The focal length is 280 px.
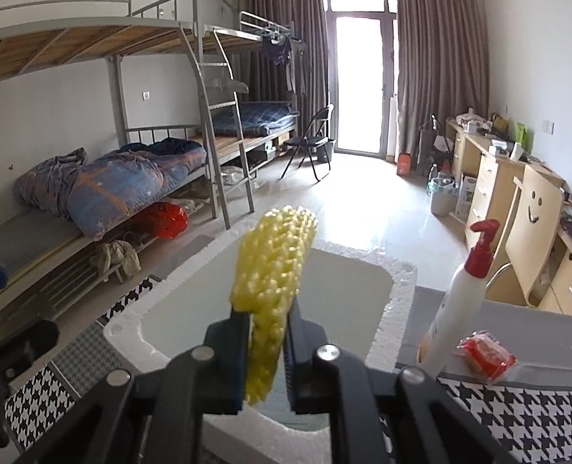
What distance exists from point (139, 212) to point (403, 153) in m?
2.894

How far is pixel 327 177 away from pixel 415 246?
4.532 ft

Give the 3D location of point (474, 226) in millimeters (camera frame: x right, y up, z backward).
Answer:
(160, 4, -199)

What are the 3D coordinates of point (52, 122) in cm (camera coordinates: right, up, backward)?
(-175.4, 83.8, -145.0)

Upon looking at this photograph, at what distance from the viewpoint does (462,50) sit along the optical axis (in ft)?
7.636

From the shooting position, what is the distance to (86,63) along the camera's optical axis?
5.050 feet

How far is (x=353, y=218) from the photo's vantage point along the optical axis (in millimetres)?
2208

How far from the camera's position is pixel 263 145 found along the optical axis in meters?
3.002

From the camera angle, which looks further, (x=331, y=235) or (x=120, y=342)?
(x=331, y=235)

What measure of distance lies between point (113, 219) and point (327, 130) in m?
2.754

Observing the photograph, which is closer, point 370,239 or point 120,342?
point 120,342

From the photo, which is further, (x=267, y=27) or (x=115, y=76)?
(x=267, y=27)

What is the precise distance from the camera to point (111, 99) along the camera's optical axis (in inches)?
75.30

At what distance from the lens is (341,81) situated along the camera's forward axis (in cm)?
327.6

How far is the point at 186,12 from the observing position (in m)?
2.272

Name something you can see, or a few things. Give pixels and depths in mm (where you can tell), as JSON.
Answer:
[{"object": "open white foam box", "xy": [396, 282], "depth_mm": 196}, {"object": "yellow foam net sleeve", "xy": [273, 282]}, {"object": "red packet", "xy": [488, 355], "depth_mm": 262}]

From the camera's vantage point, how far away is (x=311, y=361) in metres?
0.077

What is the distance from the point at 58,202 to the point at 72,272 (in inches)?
18.00
